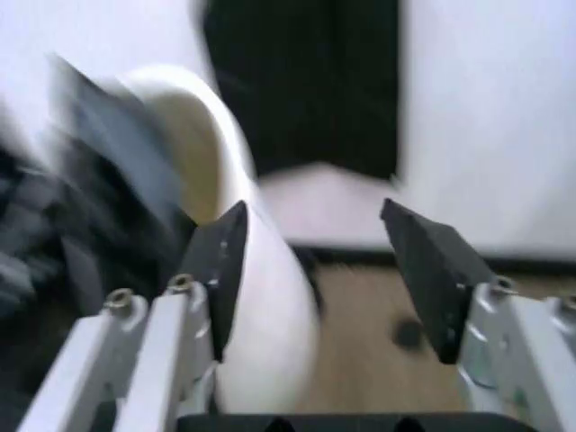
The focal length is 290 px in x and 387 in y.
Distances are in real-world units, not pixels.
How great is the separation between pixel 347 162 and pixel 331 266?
240 mm

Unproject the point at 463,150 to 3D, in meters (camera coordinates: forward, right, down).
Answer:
(0.486, 0.300, -0.084)

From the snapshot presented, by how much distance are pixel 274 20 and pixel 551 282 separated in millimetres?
626

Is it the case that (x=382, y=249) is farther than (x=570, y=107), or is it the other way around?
(x=382, y=249)

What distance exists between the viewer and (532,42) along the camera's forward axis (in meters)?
0.391

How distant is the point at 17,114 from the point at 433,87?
3.088ft

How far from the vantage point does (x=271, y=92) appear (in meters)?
0.481

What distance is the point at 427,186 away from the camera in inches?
21.12

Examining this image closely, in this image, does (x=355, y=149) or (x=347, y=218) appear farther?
(x=347, y=218)

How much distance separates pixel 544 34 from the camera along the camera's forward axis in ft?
1.257

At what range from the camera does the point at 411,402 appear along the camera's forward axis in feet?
1.621

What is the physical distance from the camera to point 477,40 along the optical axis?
1.329ft

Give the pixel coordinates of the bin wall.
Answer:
(261, 306)

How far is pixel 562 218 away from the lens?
0.500 metres

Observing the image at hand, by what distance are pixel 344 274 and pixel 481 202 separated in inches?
11.47

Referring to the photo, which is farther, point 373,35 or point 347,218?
point 347,218

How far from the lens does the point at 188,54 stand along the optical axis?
525 millimetres

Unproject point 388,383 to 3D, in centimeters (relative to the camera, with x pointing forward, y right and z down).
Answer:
(52.1, 18.5, 22.4)
